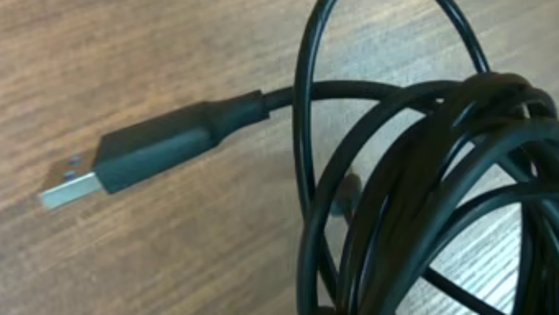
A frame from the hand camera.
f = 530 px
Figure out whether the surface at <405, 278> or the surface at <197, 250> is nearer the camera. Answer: the surface at <405, 278>
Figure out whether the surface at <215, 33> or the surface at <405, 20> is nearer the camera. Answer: the surface at <215, 33>
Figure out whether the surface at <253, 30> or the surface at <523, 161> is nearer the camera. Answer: the surface at <523, 161>
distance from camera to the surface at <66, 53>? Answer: approximately 20 centimetres
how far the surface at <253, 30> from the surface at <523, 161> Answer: approximately 15 centimetres
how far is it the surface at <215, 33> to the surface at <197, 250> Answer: approximately 9 centimetres
